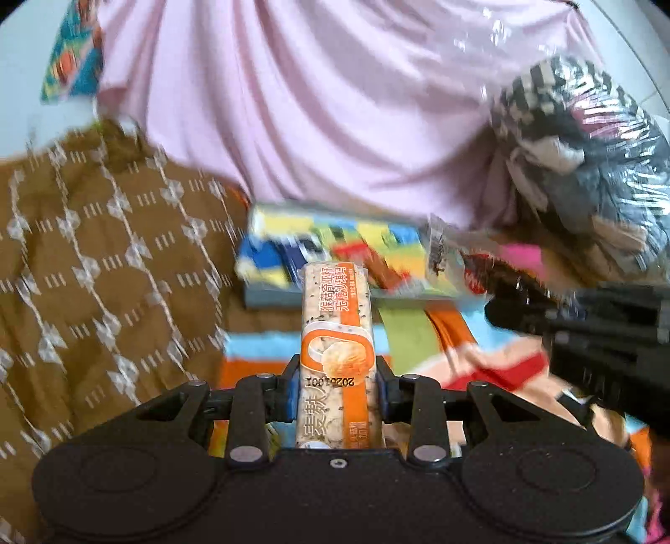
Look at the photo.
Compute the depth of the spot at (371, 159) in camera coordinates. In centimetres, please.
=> The camera is 57.5 cm from the spot at (371, 159).
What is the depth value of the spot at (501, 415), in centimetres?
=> Roughly 7.8 cm from the viewpoint.
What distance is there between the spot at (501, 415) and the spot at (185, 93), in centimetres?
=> 61.7 cm
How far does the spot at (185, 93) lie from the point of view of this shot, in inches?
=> About 17.1 in from the camera.
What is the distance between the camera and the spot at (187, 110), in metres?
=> Its depth is about 0.450 m.
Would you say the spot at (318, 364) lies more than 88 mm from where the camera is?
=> yes
